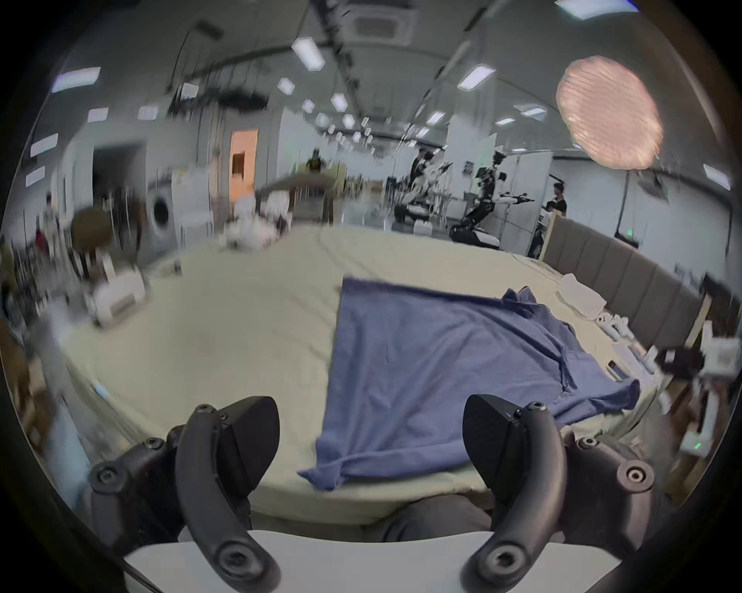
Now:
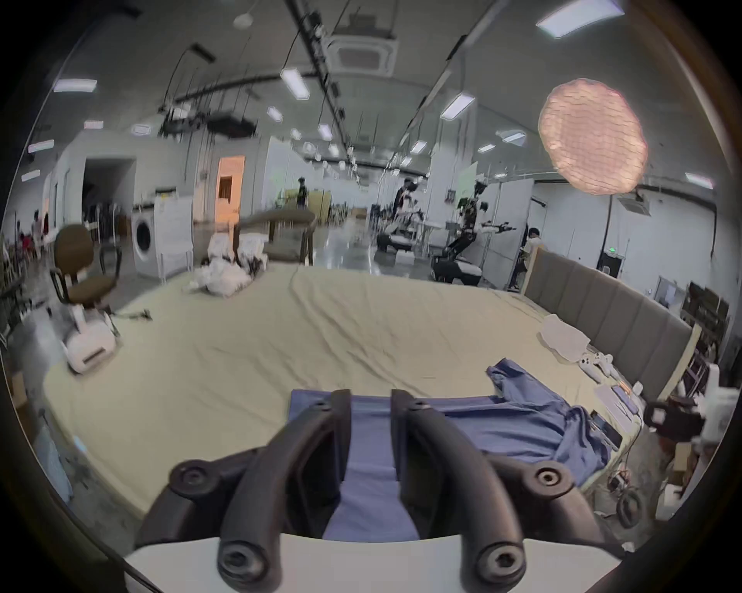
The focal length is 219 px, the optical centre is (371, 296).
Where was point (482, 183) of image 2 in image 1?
[500, 153]
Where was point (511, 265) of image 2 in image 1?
[528, 238]
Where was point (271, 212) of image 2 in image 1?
[289, 180]
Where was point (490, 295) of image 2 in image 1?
[510, 257]
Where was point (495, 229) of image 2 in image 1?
[513, 200]
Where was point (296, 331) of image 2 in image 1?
[329, 273]
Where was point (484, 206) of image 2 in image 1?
[502, 177]
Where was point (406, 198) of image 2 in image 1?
[422, 168]
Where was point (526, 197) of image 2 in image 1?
[544, 171]
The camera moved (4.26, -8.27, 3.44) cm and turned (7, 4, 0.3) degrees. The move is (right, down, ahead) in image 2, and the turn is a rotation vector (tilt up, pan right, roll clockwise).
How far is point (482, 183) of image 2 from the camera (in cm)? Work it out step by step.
Same point in image 1: (500, 153)
Lens distortion: too large to triangulate
Depth: about 250.2 cm
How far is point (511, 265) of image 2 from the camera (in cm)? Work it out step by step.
Same point in image 1: (528, 238)
Lens distortion: too large to triangulate
Depth: about 271.1 cm
